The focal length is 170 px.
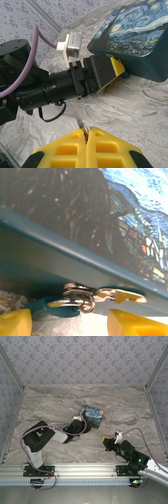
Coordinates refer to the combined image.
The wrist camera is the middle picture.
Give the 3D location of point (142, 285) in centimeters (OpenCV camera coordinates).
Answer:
(1.9, 1.1, 5.8)

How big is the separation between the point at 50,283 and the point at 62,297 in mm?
11

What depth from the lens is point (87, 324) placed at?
131mm

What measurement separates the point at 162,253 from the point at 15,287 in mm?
72

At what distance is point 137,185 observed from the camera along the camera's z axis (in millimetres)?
80

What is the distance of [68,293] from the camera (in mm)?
75

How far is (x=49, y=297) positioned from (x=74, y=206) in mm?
53

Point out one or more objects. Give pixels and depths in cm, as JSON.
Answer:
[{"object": "padlock", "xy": [77, 297], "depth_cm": 7.4}, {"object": "blue painted box", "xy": [56, 203], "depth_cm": 4.4}]

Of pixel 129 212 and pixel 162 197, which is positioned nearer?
pixel 129 212

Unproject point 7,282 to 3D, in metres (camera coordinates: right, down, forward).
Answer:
(-0.037, 0.015, 0.079)

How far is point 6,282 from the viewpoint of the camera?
0.079 metres

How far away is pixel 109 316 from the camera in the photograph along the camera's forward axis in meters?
0.090

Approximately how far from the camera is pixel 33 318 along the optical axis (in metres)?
0.096

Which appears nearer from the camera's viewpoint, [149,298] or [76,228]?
[76,228]

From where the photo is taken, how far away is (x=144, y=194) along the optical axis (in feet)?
0.270

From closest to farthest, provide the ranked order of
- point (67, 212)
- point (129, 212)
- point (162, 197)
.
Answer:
point (67, 212) → point (129, 212) → point (162, 197)

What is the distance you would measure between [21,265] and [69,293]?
0.026 m

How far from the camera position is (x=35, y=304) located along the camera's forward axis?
8.6 centimetres
